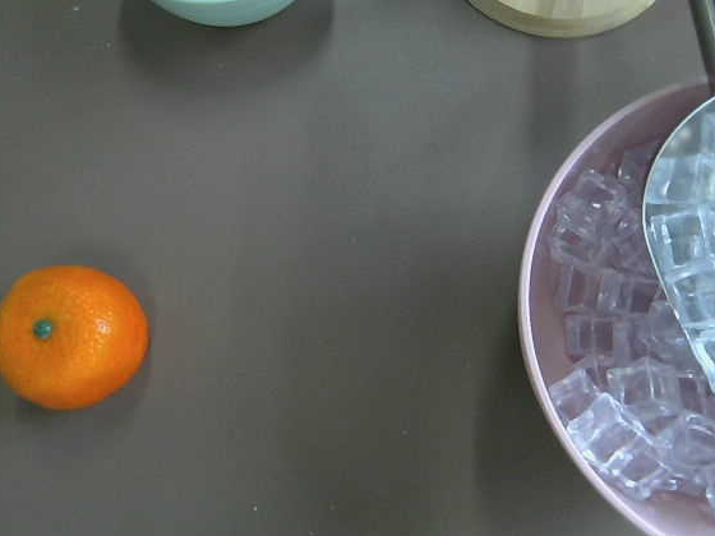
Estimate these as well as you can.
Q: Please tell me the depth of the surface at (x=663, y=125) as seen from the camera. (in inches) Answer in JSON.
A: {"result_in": 10.4}
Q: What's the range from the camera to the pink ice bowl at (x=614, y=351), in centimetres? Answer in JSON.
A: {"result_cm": 28.2}
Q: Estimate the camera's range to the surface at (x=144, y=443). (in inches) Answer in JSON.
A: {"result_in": 12.7}
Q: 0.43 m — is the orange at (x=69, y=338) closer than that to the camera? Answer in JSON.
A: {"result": true}
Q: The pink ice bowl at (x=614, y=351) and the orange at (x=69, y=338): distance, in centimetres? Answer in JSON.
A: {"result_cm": 26.1}
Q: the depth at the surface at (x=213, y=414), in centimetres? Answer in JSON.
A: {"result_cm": 32.4}
